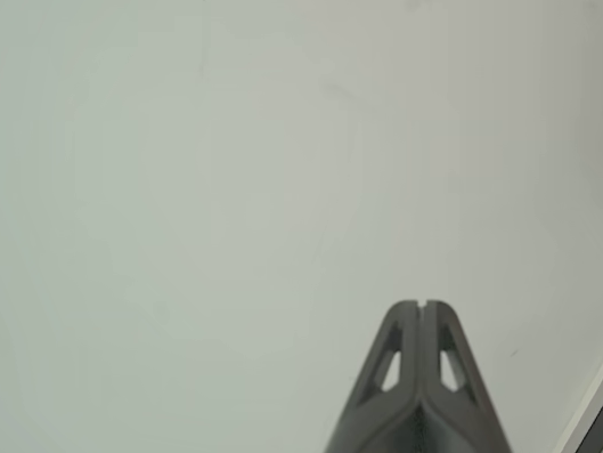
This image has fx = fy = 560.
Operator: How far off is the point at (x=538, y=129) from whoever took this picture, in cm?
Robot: 54.0
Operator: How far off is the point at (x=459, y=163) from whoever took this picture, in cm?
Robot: 56.1
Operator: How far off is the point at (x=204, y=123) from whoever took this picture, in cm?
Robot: 56.9
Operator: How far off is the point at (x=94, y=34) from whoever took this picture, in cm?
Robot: 54.6
